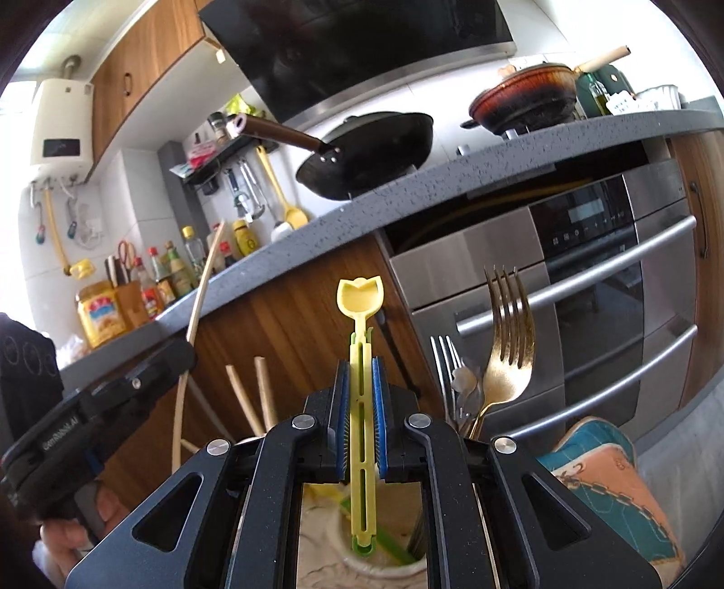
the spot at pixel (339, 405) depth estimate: 8.8 cm
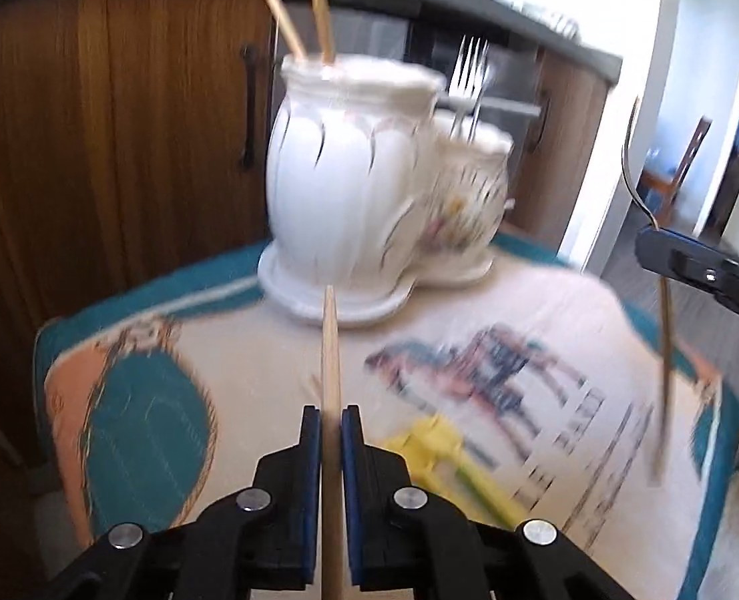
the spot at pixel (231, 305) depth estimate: 25.4 cm
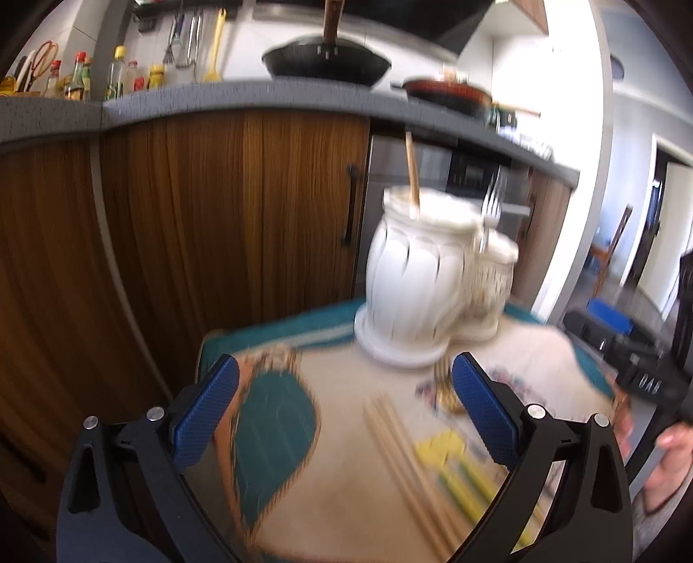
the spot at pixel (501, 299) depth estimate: 24.2 cm
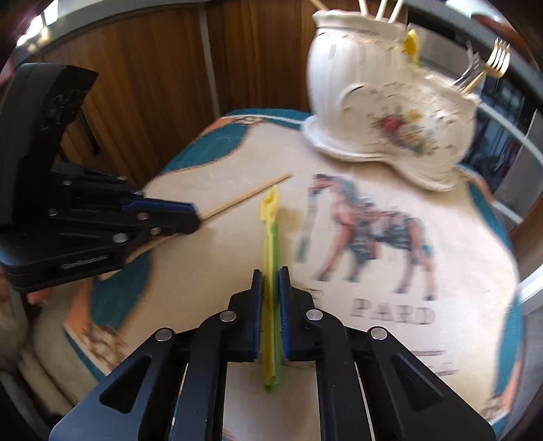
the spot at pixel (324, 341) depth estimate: 6.3 cm
